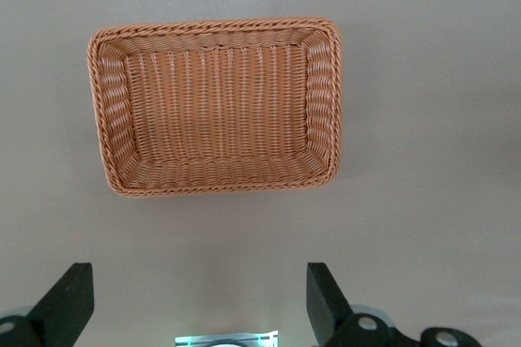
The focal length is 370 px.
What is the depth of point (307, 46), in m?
0.539
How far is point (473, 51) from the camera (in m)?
0.557
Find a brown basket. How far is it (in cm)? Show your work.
Location: (208, 106)
Opposite edges: (96, 112), (340, 100)
Apparent span = sqrt((340 - 96)**2 + (112 - 100)**2) = 244 px
Physical span ~ 34.0 cm
Depth = focal length * physical span / apparent span = 370 * 34.0 / 244 = 51.6 cm
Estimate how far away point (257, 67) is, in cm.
55.0
